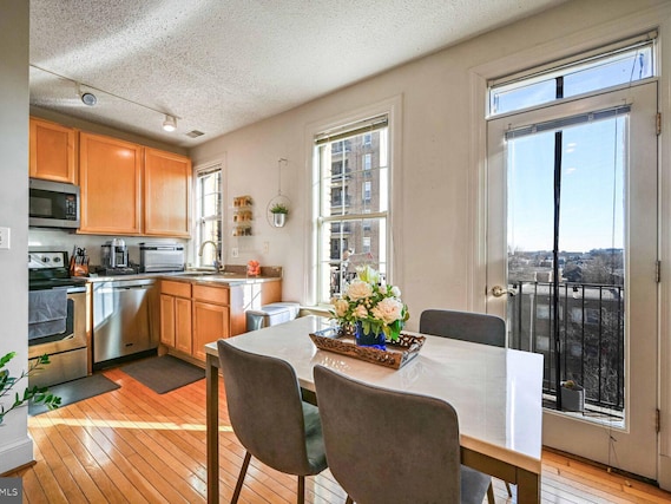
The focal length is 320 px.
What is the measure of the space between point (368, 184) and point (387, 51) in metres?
0.98

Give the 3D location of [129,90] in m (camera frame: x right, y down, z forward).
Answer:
(-1.84, -1.43, 2.71)

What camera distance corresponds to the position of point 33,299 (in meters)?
2.32

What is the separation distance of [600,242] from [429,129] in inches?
49.4

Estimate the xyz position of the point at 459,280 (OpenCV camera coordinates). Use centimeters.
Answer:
(84, 19, 222)

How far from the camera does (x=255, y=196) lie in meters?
3.49

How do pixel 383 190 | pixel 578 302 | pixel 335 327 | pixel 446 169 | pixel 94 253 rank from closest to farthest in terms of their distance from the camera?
pixel 335 327 → pixel 578 302 → pixel 446 169 → pixel 383 190 → pixel 94 253

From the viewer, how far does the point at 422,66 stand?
7.82 feet

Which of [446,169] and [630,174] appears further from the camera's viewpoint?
[446,169]

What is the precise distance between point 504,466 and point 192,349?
2992mm

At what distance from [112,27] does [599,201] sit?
3.11 m

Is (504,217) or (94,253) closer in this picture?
(504,217)

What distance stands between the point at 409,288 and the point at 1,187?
2.54 m

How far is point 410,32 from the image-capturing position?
2082mm

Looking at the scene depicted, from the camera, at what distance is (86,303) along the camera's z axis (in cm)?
281

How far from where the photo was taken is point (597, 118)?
1831 mm

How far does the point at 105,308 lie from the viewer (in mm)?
2966

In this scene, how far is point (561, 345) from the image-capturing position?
6.46ft

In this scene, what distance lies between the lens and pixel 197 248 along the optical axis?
13.8ft

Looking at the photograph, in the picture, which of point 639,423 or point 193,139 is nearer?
point 639,423

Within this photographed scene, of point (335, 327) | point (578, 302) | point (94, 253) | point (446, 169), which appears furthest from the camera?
point (94, 253)

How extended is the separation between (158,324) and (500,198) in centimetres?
351

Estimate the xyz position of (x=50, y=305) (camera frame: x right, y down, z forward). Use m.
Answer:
(-2.31, 0.43, 2.43)
